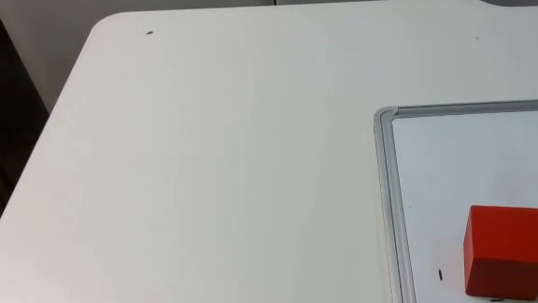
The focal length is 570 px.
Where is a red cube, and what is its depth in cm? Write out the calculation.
Position in the image: (505, 247)
Edges: (504, 297), (508, 208)
Size in pixels = √((508 − 504)² + (297 − 208)²) = 89 px
Real size ≈ 6.6 cm
Depth = focal length × real size ÷ size in pixels = 570 × 6.6 ÷ 89 = 42.3 cm
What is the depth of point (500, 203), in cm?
49.2
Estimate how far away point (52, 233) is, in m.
0.51
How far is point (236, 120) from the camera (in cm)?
59.5
